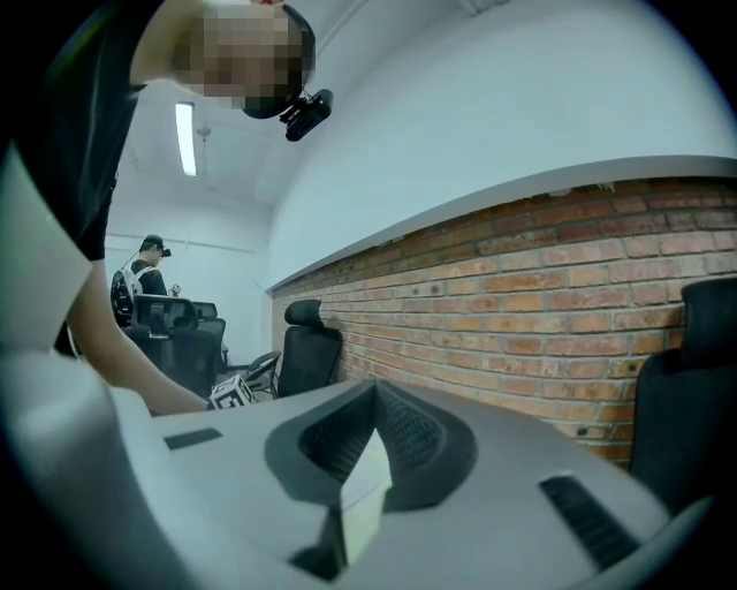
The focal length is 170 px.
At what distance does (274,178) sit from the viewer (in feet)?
7.795

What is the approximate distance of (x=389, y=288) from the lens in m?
0.782

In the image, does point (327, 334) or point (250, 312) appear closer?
point (327, 334)

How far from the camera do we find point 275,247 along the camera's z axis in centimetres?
235.5

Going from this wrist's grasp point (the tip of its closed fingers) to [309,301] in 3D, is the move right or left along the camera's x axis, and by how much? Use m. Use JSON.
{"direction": "left", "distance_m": 0.401}

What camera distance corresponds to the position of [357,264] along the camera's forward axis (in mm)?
986

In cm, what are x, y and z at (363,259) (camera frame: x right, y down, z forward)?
(-4.3, -18.5, 94.7)

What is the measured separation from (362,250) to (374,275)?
198 mm

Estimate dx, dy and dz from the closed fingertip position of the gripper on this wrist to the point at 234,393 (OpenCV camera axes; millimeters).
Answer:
(-262, 145, 154)

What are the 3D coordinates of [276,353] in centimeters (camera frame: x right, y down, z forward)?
(-99.4, 63.3, 164.9)

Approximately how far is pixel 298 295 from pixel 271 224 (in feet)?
7.918

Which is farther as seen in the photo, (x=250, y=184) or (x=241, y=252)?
(x=241, y=252)

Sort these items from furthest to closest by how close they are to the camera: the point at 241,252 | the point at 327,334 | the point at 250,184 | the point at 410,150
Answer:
the point at 241,252 → the point at 250,184 → the point at 327,334 → the point at 410,150

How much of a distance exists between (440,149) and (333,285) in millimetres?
976

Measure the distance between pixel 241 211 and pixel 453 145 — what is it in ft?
13.004

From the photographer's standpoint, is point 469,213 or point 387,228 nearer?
point 469,213

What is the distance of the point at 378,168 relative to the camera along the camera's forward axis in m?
0.690

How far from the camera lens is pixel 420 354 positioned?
628mm

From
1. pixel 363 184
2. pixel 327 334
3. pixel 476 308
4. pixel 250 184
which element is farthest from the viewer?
pixel 250 184

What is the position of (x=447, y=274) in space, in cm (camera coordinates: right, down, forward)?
(26.8, -6.5, 57.8)

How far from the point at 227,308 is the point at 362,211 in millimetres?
3360

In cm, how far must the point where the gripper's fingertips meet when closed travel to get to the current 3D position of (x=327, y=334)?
102.9

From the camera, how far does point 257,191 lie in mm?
2688

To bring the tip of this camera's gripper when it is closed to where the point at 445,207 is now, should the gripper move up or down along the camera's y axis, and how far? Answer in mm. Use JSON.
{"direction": "up", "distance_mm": 311}

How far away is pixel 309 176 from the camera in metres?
1.520

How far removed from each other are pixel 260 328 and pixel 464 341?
3509mm

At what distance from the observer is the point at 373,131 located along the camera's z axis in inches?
29.61
